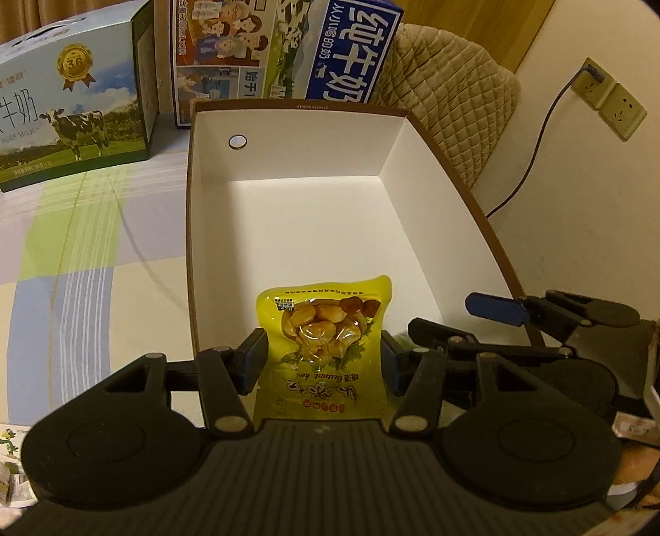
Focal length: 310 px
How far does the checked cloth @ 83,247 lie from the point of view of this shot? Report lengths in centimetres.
26.9 cm
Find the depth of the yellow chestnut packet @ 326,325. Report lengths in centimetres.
14.4 cm
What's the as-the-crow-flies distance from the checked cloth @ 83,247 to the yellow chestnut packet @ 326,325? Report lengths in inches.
11.9 in
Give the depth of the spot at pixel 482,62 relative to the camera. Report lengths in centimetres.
44.2 cm
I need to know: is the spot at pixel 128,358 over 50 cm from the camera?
no
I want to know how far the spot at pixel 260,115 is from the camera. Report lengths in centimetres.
28.5 cm
